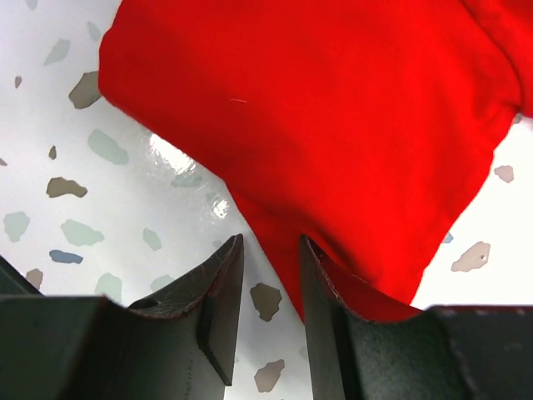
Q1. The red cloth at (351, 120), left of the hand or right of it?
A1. Right

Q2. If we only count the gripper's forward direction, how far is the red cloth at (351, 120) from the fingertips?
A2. About 1.5 inches

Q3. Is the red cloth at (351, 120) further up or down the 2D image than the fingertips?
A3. Up

